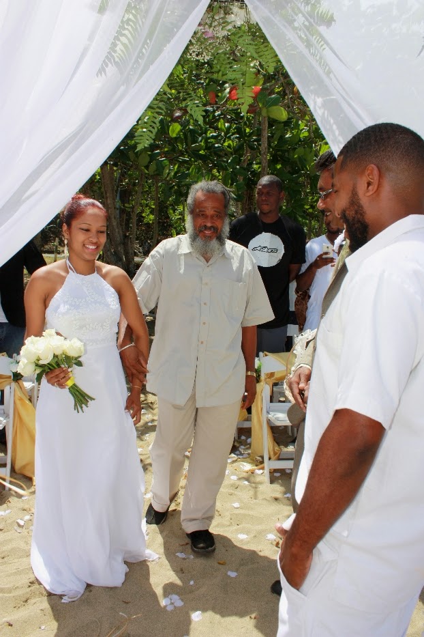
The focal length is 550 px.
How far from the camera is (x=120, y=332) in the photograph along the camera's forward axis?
3.55 meters

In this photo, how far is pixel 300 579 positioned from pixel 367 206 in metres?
0.99

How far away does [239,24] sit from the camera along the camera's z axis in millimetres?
2893

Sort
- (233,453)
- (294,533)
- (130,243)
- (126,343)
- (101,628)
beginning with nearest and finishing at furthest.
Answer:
1. (294,533)
2. (101,628)
3. (126,343)
4. (233,453)
5. (130,243)

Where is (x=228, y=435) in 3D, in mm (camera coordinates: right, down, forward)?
(109, 769, 3574)

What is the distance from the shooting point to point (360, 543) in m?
1.37

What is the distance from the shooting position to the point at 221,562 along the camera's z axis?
3.45 m

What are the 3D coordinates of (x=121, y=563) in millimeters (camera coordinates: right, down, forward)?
(-536, 1452, 3236)

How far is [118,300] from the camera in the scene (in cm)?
336

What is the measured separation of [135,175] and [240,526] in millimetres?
6199

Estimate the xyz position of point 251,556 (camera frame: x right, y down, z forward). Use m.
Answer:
(0.25, 1.54, 3.54)

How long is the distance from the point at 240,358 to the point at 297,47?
76.7 inches

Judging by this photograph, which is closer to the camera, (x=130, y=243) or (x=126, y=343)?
(x=126, y=343)

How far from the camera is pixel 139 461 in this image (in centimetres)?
340

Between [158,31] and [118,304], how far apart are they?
1704 mm

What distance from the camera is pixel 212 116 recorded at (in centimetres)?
629

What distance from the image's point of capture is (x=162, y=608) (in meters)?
2.98

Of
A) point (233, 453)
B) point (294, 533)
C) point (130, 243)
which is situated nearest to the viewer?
point (294, 533)

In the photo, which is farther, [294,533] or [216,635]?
[216,635]

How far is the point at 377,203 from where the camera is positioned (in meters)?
1.44

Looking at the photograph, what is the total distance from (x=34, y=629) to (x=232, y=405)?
1.63 m

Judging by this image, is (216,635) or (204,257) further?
(204,257)

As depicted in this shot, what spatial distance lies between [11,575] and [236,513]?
1.61 meters
